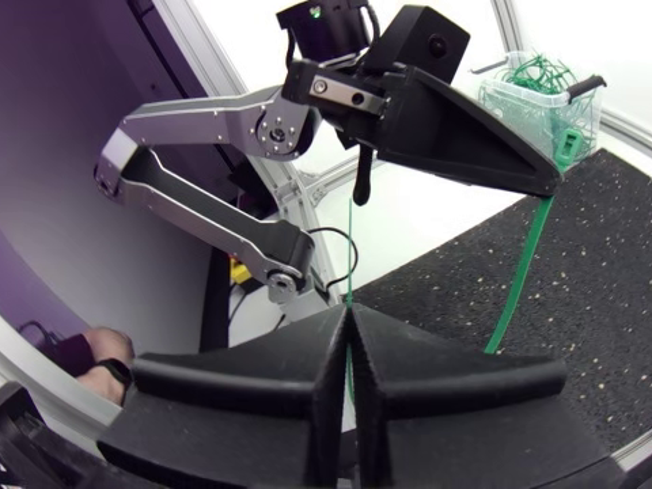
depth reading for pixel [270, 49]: 1.9ft
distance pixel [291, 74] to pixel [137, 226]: 6.4ft
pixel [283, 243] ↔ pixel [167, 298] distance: 5.4ft
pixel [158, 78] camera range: 6.9ft
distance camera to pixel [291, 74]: 0.4ft
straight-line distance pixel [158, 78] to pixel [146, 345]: 7.0ft
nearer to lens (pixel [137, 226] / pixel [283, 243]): pixel [283, 243]
